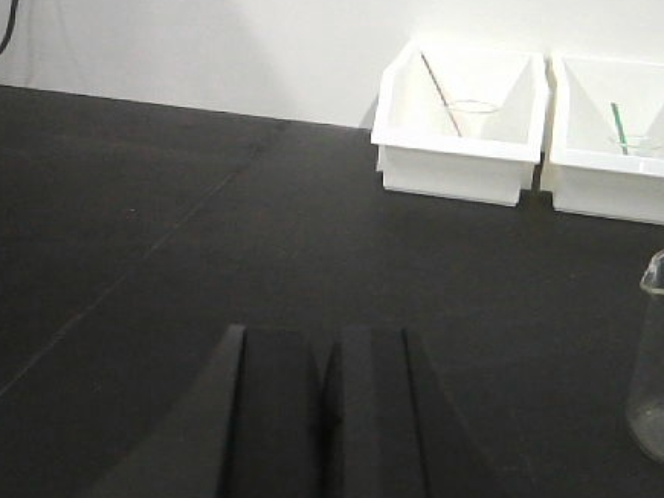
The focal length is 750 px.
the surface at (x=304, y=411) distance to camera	97 mm
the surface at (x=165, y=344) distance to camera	470 mm
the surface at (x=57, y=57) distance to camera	966 mm
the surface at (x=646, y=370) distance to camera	396 mm
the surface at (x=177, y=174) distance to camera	739 mm
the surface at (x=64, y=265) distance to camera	556 mm
